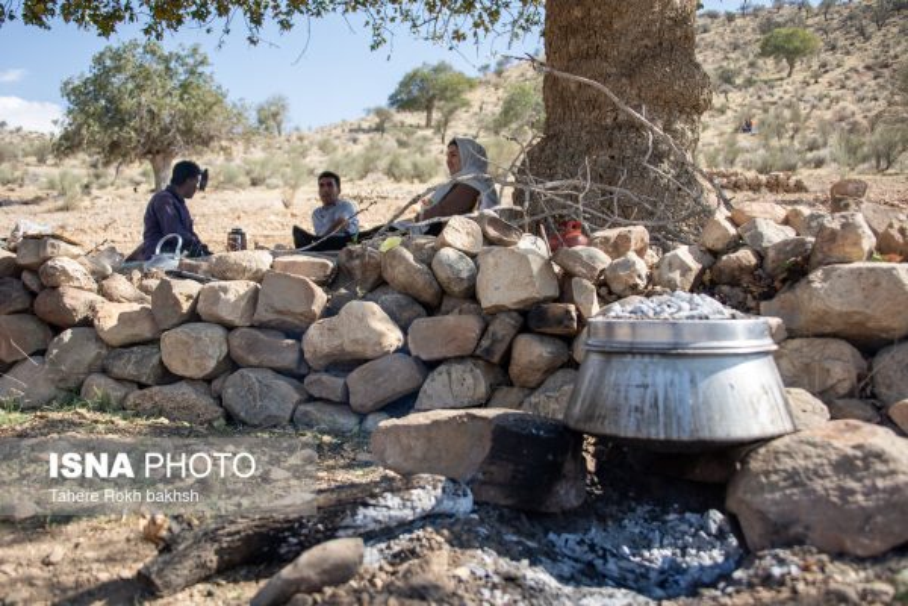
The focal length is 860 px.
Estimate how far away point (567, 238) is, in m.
4.77
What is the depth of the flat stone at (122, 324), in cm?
509.0
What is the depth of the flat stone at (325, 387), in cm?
472.7
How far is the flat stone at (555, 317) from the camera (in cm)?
427.3
